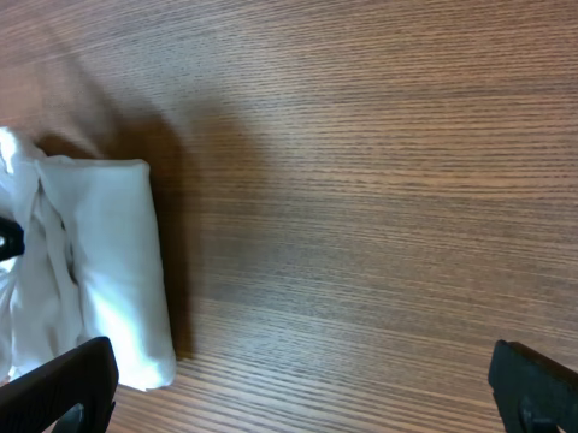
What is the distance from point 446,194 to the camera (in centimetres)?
20.5

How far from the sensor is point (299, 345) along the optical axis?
0.261 meters

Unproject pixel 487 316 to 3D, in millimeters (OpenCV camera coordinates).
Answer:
(108, 55, 207)

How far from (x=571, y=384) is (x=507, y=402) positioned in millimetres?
23

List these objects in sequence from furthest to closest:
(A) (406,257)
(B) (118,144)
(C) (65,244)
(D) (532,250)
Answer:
(B) (118,144), (C) (65,244), (A) (406,257), (D) (532,250)

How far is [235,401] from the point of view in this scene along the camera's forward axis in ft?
0.962

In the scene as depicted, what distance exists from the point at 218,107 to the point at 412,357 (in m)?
0.197

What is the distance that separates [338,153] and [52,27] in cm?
24.9

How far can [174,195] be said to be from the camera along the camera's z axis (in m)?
0.284

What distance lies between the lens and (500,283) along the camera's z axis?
0.658ft

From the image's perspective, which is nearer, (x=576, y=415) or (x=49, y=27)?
(x=576, y=415)

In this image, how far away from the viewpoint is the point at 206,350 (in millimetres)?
297

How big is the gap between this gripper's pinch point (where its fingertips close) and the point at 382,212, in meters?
0.141

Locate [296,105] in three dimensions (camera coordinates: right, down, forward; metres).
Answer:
(0.005, -0.066, 0.233)

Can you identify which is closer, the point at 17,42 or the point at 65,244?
the point at 65,244

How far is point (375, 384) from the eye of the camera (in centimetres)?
24.2

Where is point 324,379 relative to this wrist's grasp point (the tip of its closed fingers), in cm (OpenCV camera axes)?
(1.8, 7.3, 16.2)

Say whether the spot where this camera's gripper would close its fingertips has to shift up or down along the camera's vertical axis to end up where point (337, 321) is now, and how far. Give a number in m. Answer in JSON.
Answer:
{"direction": "down", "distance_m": 0.032}

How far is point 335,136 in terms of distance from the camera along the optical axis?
22.6cm

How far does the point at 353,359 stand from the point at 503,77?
0.182 metres

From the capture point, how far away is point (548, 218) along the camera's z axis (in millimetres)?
186

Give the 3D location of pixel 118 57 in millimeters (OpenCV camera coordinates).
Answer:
(-121, -114, 284)

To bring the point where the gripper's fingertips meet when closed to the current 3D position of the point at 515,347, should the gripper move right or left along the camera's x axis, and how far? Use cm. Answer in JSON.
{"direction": "right", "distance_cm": 4.6}

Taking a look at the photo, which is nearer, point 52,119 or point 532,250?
point 532,250

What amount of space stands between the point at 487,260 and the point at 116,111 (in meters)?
0.269

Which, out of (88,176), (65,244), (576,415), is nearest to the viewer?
(576,415)
